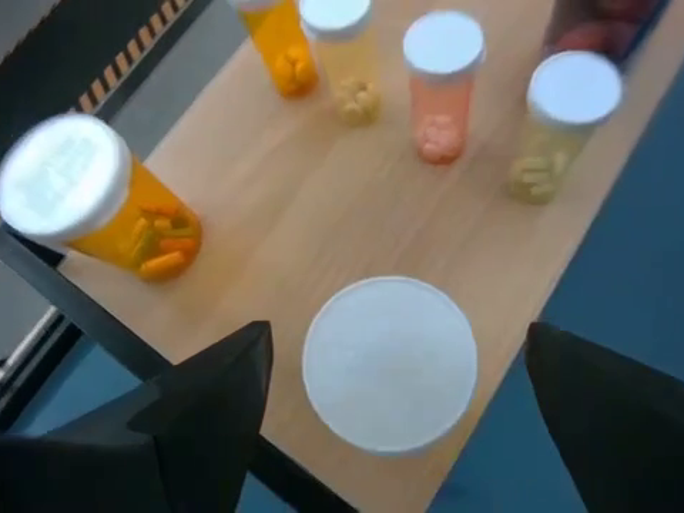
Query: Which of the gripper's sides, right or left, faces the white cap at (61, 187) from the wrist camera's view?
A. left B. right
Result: A
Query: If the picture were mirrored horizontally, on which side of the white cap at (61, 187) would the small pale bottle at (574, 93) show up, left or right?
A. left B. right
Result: A
